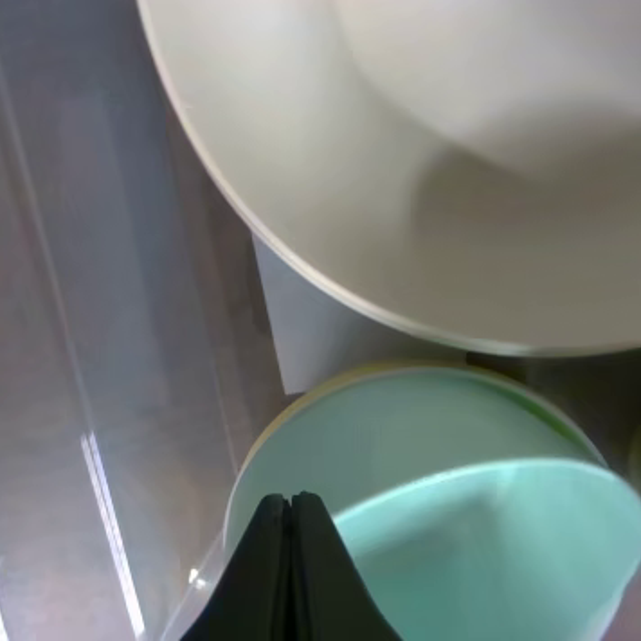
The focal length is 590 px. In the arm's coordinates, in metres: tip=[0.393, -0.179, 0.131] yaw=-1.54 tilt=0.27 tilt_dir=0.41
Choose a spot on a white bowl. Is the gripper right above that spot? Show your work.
White bowl: at (553, 171)
Spot straight below the gripper: (332, 336)
Offset right in the picture ≈ 0.072 m
Offset up in the picture ≈ 0.062 m
Picture right, in the arm's axes = (cos(yaw), sin(yaw)) = (cos(-1.54), sin(-1.54)) = (0.031, -1.000)
Picture up, in the arm's axes = (-sin(yaw), cos(yaw)) = (1.000, 0.031)
Move = offset right * picture right + offset up * picture up = 0.072 * (0.031, -1.000) + 0.062 * (1.000, 0.031) = (0.064, -0.070) m
Goal = tip + move = (0.393, -0.179) + (0.064, -0.070) = (0.457, -0.249) m
Length of the move = sqrt(0.064^2 + (-0.070)^2) = 0.095 m
Lined up (within 0.02 m)? 0.095 >= 0.02, so no
